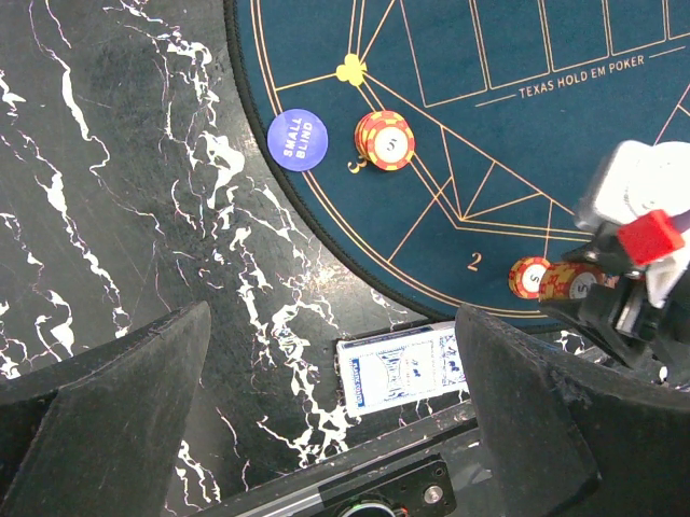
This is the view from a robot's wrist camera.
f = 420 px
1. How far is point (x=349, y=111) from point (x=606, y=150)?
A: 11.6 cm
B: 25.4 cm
B
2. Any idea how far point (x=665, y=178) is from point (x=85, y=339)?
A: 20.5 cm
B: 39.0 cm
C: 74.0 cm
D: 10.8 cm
B
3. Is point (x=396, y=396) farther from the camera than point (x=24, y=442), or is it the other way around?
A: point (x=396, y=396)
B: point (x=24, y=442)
A
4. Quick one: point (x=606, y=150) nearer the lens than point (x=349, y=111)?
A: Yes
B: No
B
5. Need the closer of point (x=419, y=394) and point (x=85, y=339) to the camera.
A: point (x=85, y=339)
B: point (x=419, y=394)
A
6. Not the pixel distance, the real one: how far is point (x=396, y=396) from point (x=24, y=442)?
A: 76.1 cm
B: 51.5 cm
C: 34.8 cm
C
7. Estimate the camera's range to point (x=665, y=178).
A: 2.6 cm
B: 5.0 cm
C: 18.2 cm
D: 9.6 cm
C
